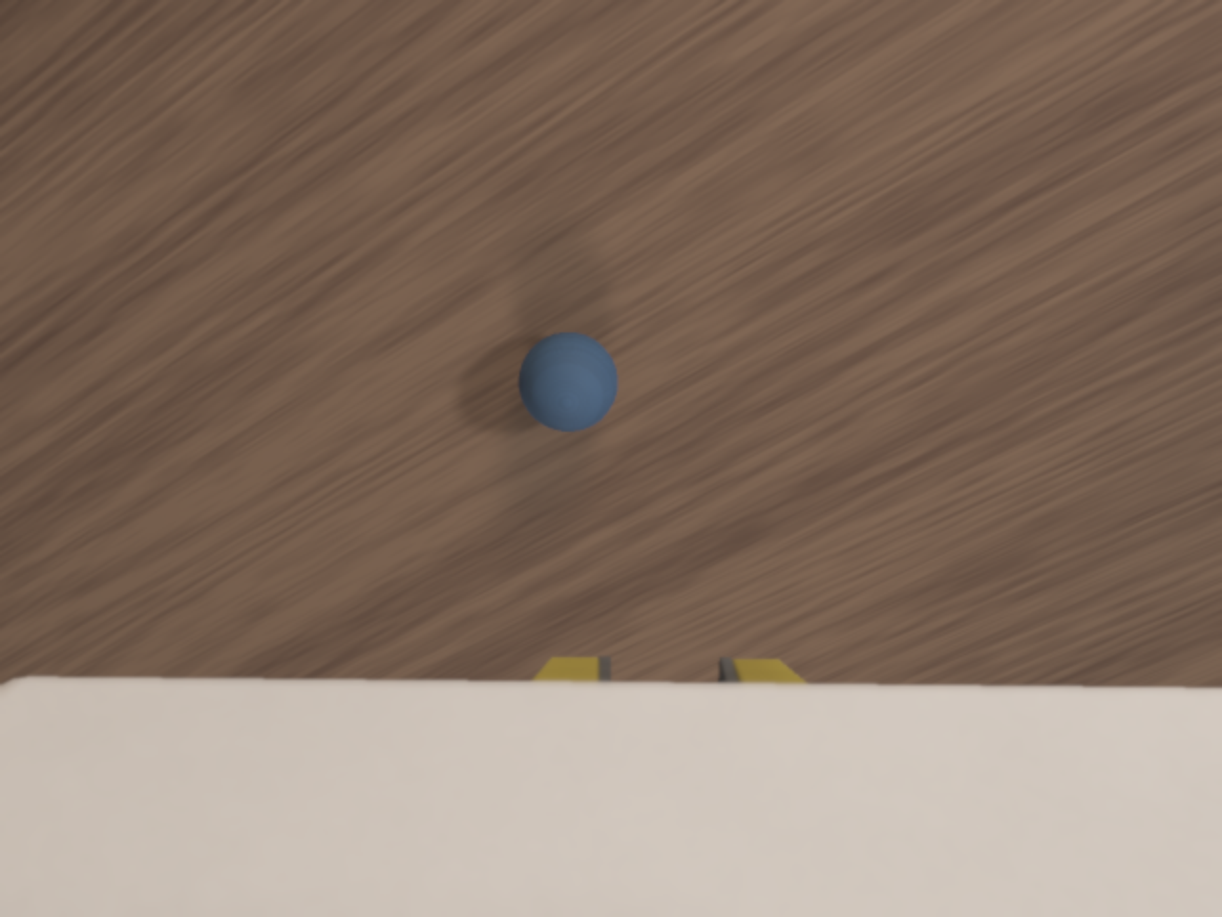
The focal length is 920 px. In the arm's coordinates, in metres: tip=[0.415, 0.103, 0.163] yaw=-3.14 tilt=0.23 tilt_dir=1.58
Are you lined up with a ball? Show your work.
Ball: pixel (568, 381)
Where the gripper would land: (623, 212)
Gap right in the picture ~ -0.020 m
Gap up in the picture ~ -0.055 m
Picture right, in the arm's axes = (cos(yaw), sin(yaw)) = (cos(-3.14), sin(-3.14)) = (-1.000, -0.002)
Picture up, in the arm's axes = (-sin(yaw), cos(yaw)) = (0.002, -1.000)
Move = gap right * picture right + gap up * picture up = -0.020 * (-1.000, -0.002) + (-0.055) * (0.002, -1.000) = (0.020, 0.055) m
New position = tip + move = (0.415, 0.103) + (0.020, 0.055) = (0.435, 0.158) m
Length of the move = sqrt(0.020**2 + 0.055**2) = 0.059 m
Lined up (within 0.02 m)? 0.059 >= 0.02, so no
